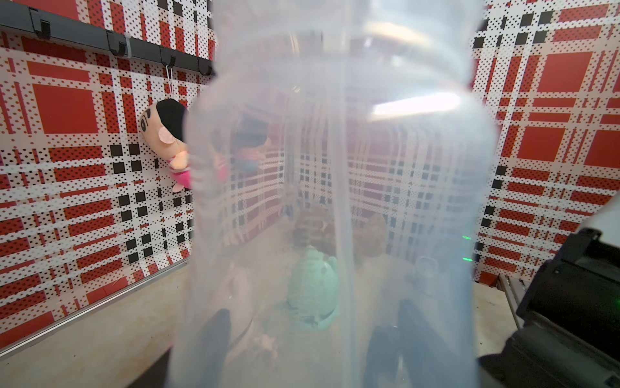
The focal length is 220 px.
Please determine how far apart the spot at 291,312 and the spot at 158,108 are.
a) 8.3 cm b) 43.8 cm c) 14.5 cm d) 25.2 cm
b
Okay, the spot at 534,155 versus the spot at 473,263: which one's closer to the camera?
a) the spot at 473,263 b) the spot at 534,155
b
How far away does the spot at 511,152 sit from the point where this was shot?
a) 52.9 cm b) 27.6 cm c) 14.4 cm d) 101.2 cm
a
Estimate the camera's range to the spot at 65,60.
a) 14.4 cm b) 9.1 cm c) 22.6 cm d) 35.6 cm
d
